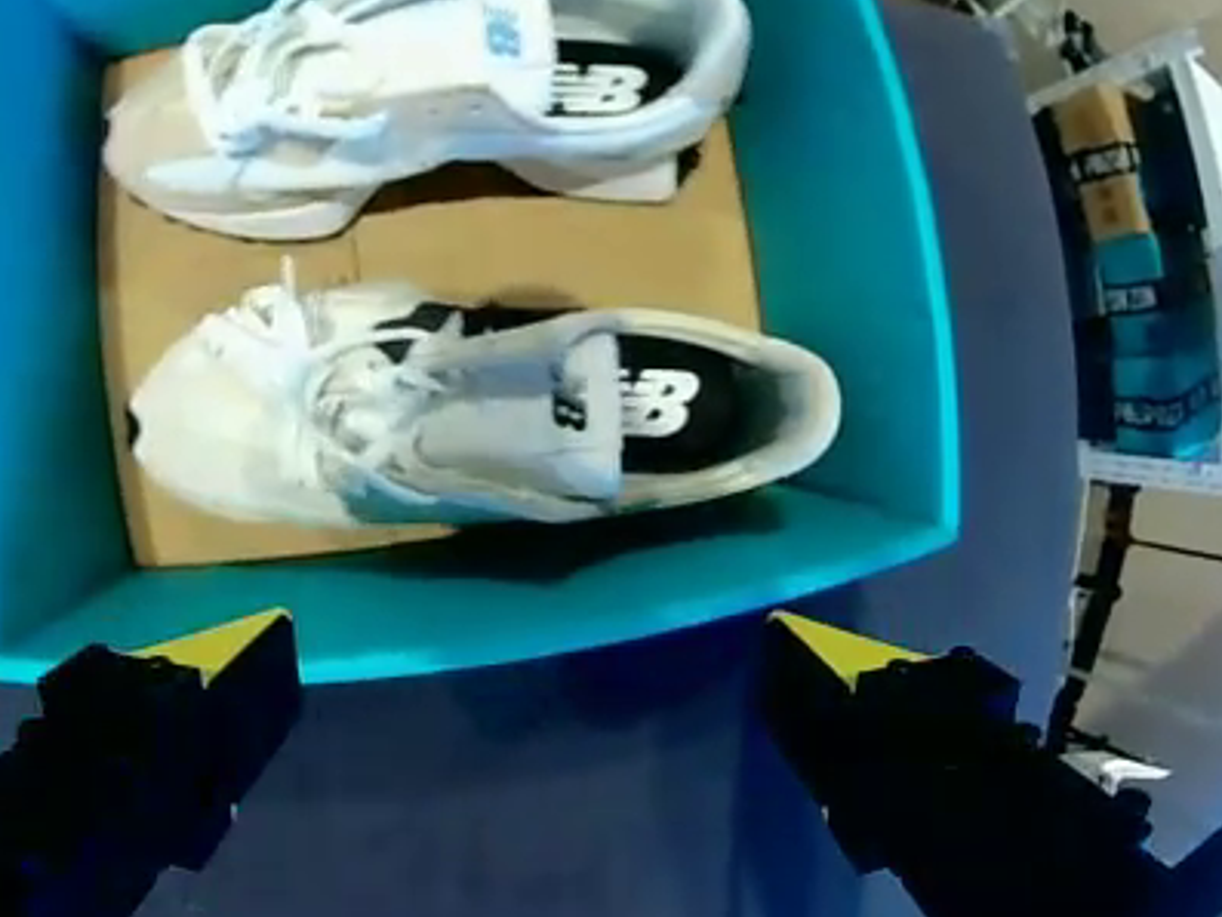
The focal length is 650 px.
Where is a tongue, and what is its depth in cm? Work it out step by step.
Pixel: (534, 423)
Opposite edges: (429, 415), (620, 415)
Size in the image = 620 - 429 = 191 px
Real size ≈ 6.3 cm
Depth = focal length * real size / size in the image = 650 * 6.3 / 191 = 21.4 cm
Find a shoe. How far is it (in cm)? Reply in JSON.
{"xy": [472, 47], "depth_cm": 21.5}
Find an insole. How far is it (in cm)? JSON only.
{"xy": [601, 78], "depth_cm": 27.6}
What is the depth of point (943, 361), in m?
0.211
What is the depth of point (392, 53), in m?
0.215
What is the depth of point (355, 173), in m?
0.240
